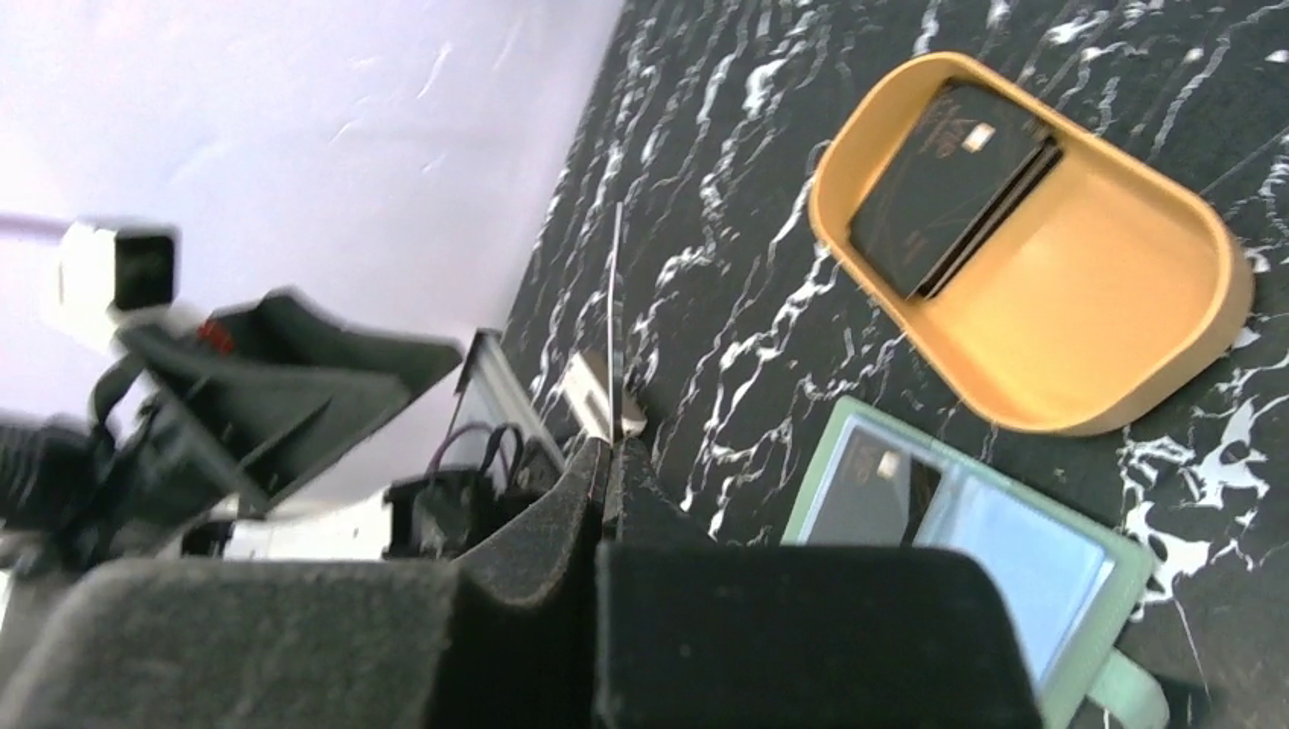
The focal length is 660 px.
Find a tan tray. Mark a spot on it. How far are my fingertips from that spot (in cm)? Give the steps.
Where the fingertips would meet: at (610, 449), depth: about 14.9 cm
Tan tray: at (1093, 304), depth: about 26.9 cm
Ahead = object depth - fingertip depth = 26.9 - 14.9 = 12.0 cm
Right of the fingertips: about 19.3 cm
Down from the fingertips: about -4.5 cm
Distance = sqrt(ahead^2 + right^2 + down^2) = sqrt(12.0^2 + 19.3^2 + (-4.5)^2) = 23.2 cm
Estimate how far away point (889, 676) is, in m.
0.029
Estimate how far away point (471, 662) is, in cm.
3.9
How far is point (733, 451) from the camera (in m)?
0.435
